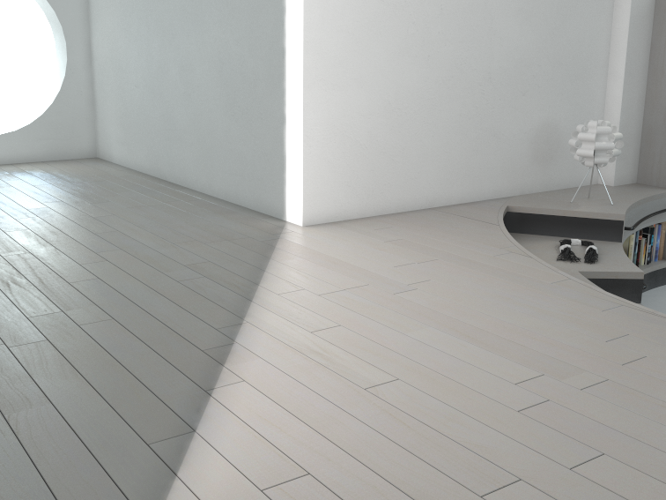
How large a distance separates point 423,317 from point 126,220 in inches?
86.1

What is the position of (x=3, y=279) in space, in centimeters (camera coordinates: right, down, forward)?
(-140, 13, 328)

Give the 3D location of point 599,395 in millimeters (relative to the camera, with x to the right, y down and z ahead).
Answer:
(761, 415, 2272)

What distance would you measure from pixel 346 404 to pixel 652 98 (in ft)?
14.5

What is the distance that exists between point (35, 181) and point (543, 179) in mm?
3668

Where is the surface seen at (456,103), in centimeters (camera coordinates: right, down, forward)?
(76, -90, 483)

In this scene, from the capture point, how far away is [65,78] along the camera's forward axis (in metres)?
6.65

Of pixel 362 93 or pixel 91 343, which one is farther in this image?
pixel 362 93

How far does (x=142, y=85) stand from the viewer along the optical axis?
5.91 meters

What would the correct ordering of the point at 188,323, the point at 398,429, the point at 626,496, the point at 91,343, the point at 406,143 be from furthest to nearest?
the point at 406,143 → the point at 188,323 → the point at 91,343 → the point at 398,429 → the point at 626,496

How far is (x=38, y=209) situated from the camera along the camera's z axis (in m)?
4.71

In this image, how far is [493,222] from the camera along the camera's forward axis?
177 inches

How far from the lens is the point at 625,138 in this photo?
5.68m

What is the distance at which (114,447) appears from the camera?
1.93 meters

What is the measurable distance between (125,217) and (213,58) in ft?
3.90

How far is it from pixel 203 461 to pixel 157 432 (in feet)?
0.66

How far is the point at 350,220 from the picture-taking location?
4516 millimetres

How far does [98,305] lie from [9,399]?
83 cm

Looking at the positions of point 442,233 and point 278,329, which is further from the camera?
point 442,233

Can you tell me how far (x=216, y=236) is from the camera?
4.08 metres

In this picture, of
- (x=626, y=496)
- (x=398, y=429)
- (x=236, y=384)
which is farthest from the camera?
(x=236, y=384)

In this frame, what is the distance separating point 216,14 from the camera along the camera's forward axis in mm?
4812

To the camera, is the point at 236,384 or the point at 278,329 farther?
the point at 278,329
